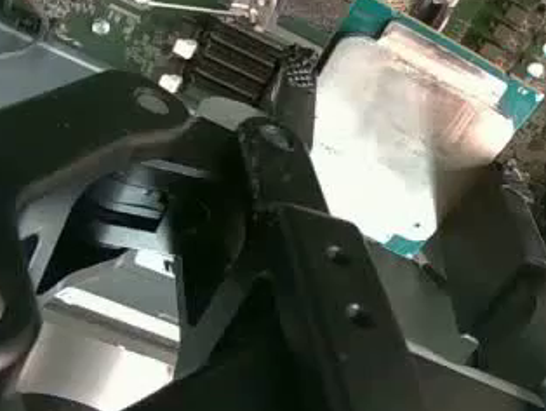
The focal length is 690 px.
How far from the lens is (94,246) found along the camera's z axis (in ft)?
0.354

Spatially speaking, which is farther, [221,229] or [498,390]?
[221,229]

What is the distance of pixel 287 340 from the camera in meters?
0.079

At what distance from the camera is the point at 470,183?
147 millimetres

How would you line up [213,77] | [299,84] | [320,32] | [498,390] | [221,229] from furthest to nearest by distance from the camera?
1. [213,77]
2. [320,32]
3. [299,84]
4. [221,229]
5. [498,390]

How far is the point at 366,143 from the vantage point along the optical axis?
14.4cm

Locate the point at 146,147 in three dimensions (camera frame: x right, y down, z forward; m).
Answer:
(-0.018, -0.008, 0.099)

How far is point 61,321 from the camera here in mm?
240

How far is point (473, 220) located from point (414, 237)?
1.6 centimetres

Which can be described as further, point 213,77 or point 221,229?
point 213,77

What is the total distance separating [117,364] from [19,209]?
36.7cm

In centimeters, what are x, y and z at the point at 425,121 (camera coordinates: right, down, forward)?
(3.2, -1.8, 14.1)

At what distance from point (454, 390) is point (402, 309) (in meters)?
0.241

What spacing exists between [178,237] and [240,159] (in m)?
0.016

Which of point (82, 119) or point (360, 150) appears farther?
point (360, 150)

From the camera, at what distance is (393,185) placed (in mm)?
148

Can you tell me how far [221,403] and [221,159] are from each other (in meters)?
0.050

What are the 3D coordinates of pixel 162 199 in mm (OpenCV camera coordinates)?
(-17, -1, 108)

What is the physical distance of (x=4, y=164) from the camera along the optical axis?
0.080m

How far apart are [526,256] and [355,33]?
5.5 centimetres

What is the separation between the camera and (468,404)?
0.266ft

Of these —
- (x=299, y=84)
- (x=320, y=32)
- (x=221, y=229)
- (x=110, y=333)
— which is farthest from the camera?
(x=320, y=32)

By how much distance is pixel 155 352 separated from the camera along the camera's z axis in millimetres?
245
